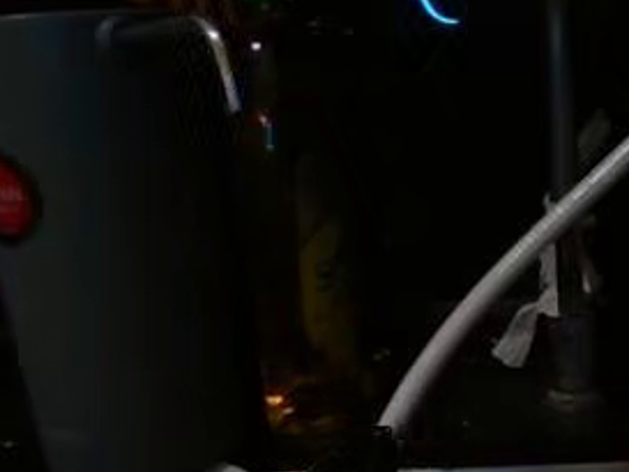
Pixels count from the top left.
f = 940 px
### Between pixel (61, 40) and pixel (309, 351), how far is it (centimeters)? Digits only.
20.1

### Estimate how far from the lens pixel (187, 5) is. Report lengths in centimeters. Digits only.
59.8

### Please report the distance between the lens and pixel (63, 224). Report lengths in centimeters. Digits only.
46.8

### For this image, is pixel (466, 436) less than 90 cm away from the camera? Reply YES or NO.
YES

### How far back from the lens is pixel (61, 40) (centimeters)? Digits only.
45.3

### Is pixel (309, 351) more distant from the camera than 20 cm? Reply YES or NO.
YES

